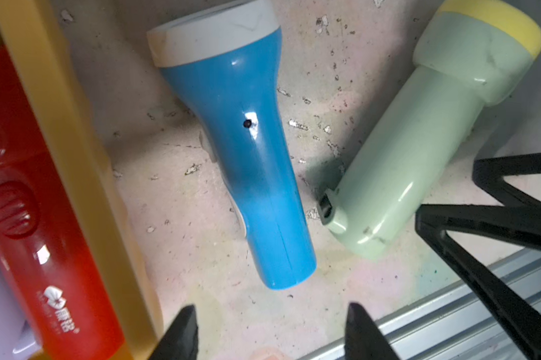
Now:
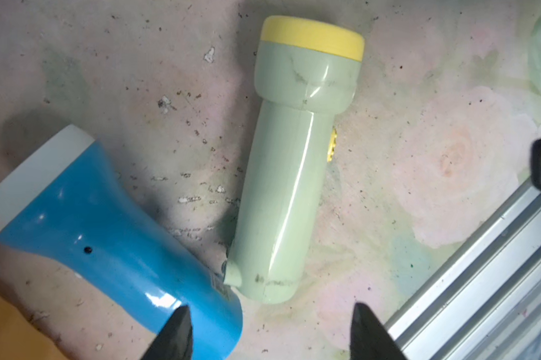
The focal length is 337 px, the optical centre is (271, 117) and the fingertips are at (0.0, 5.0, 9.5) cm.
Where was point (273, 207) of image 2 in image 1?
[403, 169]
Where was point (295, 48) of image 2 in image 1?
[497, 31]
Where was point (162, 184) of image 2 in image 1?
[283, 98]
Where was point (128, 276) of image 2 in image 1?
[263, 168]
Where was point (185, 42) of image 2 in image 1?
out of view
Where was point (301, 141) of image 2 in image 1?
[448, 118]
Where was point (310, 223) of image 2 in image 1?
[420, 198]
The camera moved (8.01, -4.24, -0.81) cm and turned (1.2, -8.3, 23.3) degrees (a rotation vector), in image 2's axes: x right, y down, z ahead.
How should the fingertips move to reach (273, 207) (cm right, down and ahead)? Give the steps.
Same point in image 1: (403, 169)
Lens distortion: small
Without the rotation = (403, 169) rotated by (-1.2, 8.3, -23.3) degrees = (475, 109)
Parallax in x = 475 − 273 = 202 px
Pixels from centre = 475 − 271 = 204 px
Depth = (focal length × move right − pixels from centre × move ahead) / parallax = (337 × 8.01 − 204 × (-0.81)) / 202 = (2699.37 − (-165.24)) / 202 = 2864.61 / 202 = 14.2 cm
Right of the camera ≈ 0.1 cm
Down from the camera ≈ 3.5 cm
Offset = (right, down, depth) − fingertips = (0.1, 3.5, 14.2) − (0.0, 5.0, 9.5) = (0.1, -1.5, 4.7) cm
Would the fingertips close on that exact spot? no
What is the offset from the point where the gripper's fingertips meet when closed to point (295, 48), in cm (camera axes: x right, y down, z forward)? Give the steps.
Same point in image 1: (497, 31)
Lens distortion: small
Without the rotation = (497, 31) rotated by (-1.2, 8.3, -23.3) degrees = (513, -71)
Parallax in x = 513 − 295 = 218 px
Pixels from centre = 513 − 271 = 242 px
Depth = (focal length × move right − pixels from centre × move ahead) / parallax = (337 × 8.01 − 242 × (-0.81)) / 218 = (2699.37 − (-196.02)) / 218 = 2895.39 / 218 = 13.3 cm
Right of the camera = (x − centre x) × depth / focal length = (295 − 271) × 13.3 / 337 = 0.9 cm
Down from the camera = (y − centre y) × depth / focal length = (48 − 117) × 13.3 / 337 = -2.7 cm
Offset = (right, down, depth) − fingertips = (0.9, -2.7, 13.3) − (0.0, 5.0, 9.5) = (0.9, -7.7, 3.8) cm
Would the fingertips close on that exact spot? no
